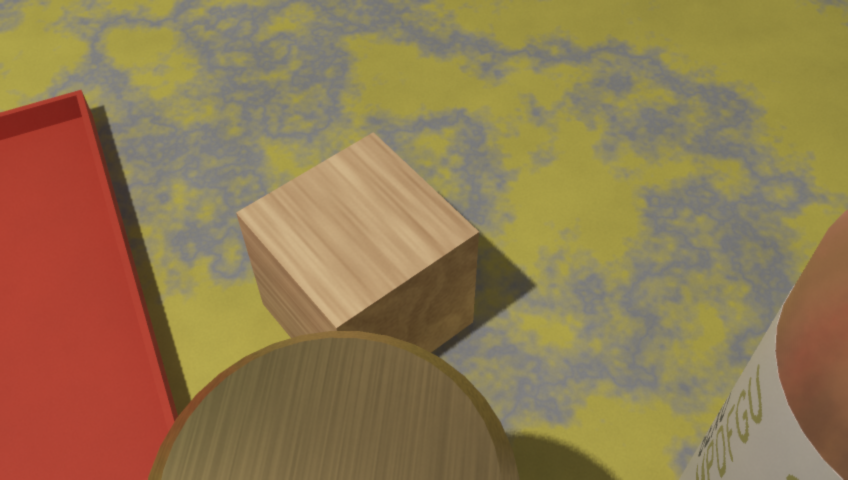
Query: Which sits closer to the camera, the cube near (363, 250) or the spot at pixel (581, 341), in this frame?
Result: the cube near (363, 250)
Query: Check which of the spot at pixel (407, 203) and the spot at pixel (300, 357) is farther from the camera.
Result: the spot at pixel (407, 203)
Query: checking depth order, the spot at pixel (455, 450) or the spot at pixel (69, 359) nearer the camera?
Result: the spot at pixel (455, 450)
Query: what is distance of the spot at pixel (310, 300) to the camera
I need it in mm.
Result: 264 millimeters
Query: Calculate the distance from the spot at pixel (310, 300) to the cube near (363, 250). I need it in mm.
Result: 23 millimeters
